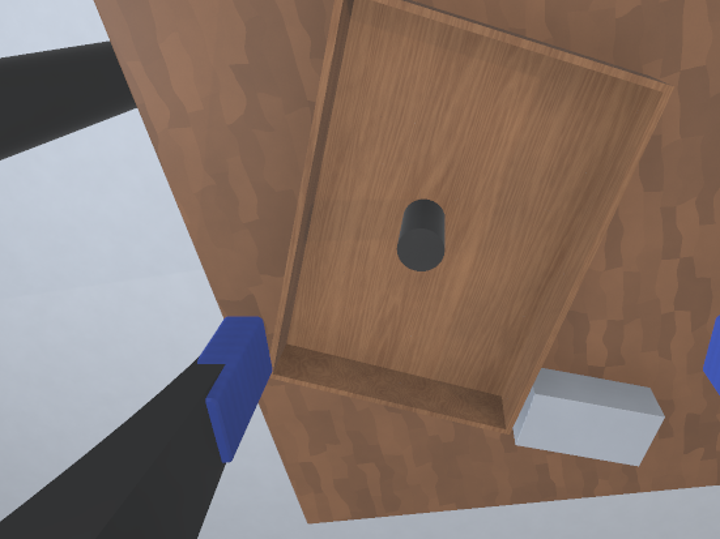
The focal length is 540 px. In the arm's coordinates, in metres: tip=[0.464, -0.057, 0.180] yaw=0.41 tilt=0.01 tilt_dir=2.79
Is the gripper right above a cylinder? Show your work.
Cylinder: at (422, 235)
Going straight down, the gripper lands at: (463, 126)
Error right in the picture: about -0.025 m
Error up in the picture: about -0.052 m
Picture right, in the arm's axes = (cos(yaw), sin(yaw)) = (cos(0.41), sin(0.41)) = (0.917, 0.399)
Picture up, in the arm's axes = (-sin(yaw), cos(yaw)) = (-0.399, 0.917)
Move = error right * picture right + error up * picture up = -0.025 * (0.917, 0.399) + (-0.052) * (-0.399, 0.917) = (-0.002, -0.058) m
Target = tip + move = (0.464, -0.057) + (-0.002, -0.058) = (0.462, -0.115) m
Distance to move = sqrt((-0.002)^2 + (-0.058)^2) = 0.058 m
Lined up (within 0.02 m)? 0.058 >= 0.02, so no
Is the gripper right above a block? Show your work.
Block: at (588, 418)
Going straight down, the gripper lands at: (463, 126)
Error right in the picture: about 0.093 m
Error up in the picture: about -0.210 m
Picture right, in the arm's axes = (cos(yaw), sin(yaw)) = (cos(0.41), sin(0.41)) = (0.917, 0.399)
Picture up, in the arm's axes = (-sin(yaw), cos(yaw)) = (-0.399, 0.917)
Move = error right * picture right + error up * picture up = 0.093 * (0.917, 0.399) + (-0.210) * (-0.399, 0.917) = (0.169, -0.155) m
Target = tip + move = (0.464, -0.057) + (0.169, -0.155) = (0.633, -0.212) m
Distance to move = sqrt(0.169^2 + (-0.155)^2) = 0.229 m
Lined up (within 0.02 m)? 0.229 >= 0.02, so no
